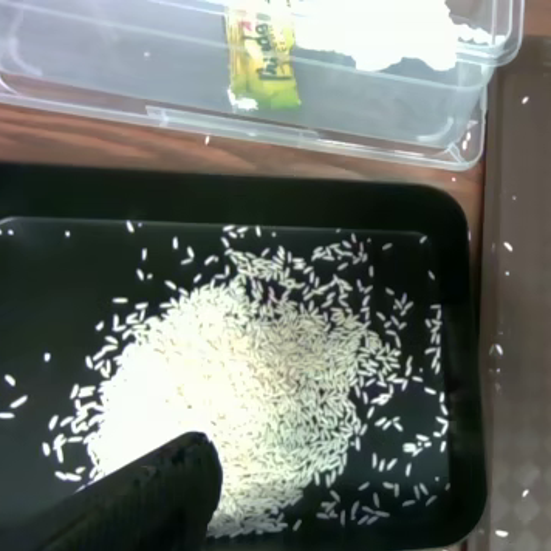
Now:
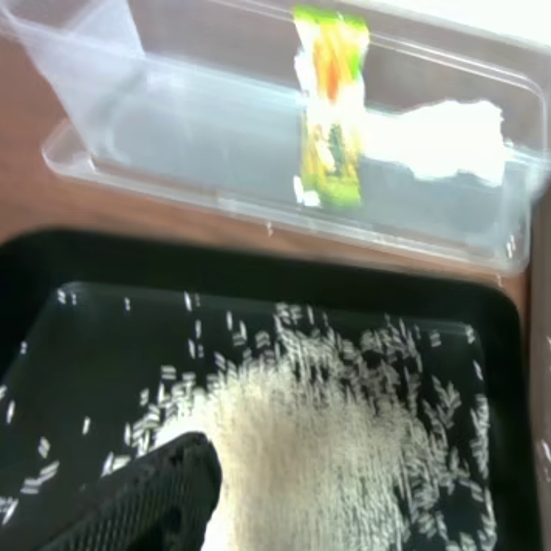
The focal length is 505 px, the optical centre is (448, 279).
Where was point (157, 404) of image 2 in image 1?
[113, 335]
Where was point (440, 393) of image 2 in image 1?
[394, 304]
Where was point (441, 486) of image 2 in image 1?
[397, 391]
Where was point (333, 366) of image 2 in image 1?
[285, 284]
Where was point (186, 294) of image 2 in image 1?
[128, 222]
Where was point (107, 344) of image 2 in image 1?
[54, 279]
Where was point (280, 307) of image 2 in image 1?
[227, 228]
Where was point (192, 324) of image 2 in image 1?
[138, 252]
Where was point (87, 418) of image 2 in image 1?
[47, 353]
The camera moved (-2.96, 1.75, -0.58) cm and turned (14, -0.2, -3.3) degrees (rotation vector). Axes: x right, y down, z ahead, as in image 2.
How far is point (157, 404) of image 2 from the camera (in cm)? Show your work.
In image 1: (113, 335)
Lens distortion: small
Without the rotation = (113, 335) rotated by (-14, 0.2, 3.3) degrees = (91, 445)
Disparity in x = 91 − 157 = -66 px
Pixels from centre = 91 − 448 = -357 px
Depth = (focal length × move right − pixels from centre × move ahead) / disparity = (505 × (-2.96) − (-357) × (-0.58)) / (-66) = (-1494.8 − 207.06) / (-66) = -1701.86 / (-66) = 25.8 cm
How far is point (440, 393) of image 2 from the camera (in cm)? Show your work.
In image 1: (394, 304)
Lens distortion: small
Without the rotation = (394, 304) rotated by (-14, 0.2, 3.3) degrees = (388, 428)
Disparity in x = 388 − 440 = -52 px
Pixels from centre = 388 − 448 = -60 px
Depth = (focal length × move right − pixels from centre × move ahead) / disparity = (505 × (-2.96) − (-60) × (-0.58)) / (-52) = (-1494.8 − 34.8) / (-52) = -1529.6 / (-52) = 29.4 cm
